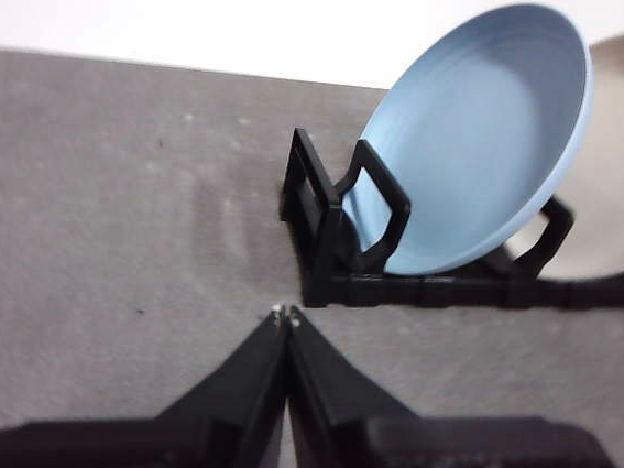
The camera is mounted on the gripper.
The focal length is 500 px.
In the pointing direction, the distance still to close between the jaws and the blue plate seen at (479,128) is 244mm.
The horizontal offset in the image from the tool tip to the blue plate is 138mm to the right.
